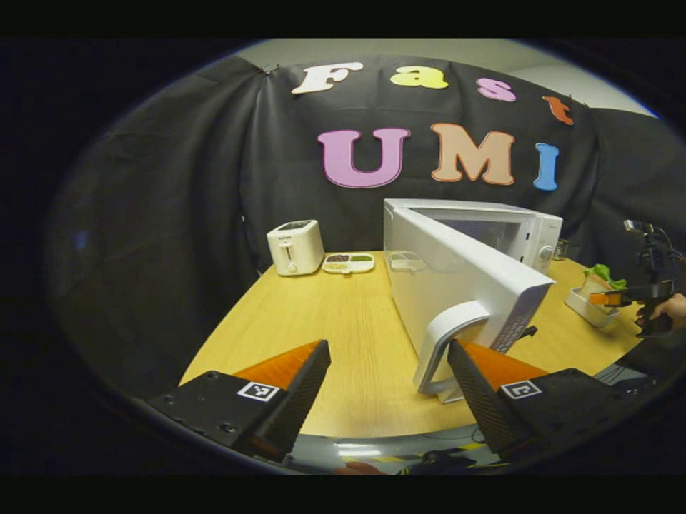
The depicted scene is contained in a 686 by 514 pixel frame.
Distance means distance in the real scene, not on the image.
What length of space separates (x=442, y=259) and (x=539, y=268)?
0.456 meters

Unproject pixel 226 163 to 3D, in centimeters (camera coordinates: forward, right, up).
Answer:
(68.3, -44.1, 37.6)

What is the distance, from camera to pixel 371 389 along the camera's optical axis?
0.245m

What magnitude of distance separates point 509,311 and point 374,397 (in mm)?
217

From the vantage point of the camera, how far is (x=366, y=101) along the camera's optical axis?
61.0cm

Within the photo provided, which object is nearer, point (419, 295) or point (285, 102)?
point (419, 295)

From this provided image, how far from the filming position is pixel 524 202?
0.694 meters

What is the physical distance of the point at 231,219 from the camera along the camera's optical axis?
77.9 cm

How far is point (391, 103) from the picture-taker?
1.982 ft

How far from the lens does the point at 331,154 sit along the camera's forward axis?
709 millimetres

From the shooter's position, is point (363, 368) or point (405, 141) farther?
point (405, 141)

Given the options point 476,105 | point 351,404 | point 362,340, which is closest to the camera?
point 351,404

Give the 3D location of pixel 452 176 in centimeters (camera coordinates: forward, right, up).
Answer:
(69.8, 37.7, 33.3)

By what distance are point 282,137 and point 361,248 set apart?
0.564 metres

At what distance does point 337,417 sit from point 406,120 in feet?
2.894

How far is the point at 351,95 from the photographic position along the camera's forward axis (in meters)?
0.602

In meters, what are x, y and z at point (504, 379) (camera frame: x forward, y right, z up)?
(0.071, 0.071, -0.066)

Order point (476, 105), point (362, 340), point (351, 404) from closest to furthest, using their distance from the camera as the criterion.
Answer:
1. point (351, 404)
2. point (362, 340)
3. point (476, 105)

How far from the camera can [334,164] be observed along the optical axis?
28.53 inches

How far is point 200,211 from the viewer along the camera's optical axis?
635 mm

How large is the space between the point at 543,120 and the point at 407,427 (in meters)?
1.206

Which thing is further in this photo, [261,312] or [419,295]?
[261,312]

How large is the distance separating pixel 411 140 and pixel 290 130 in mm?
427
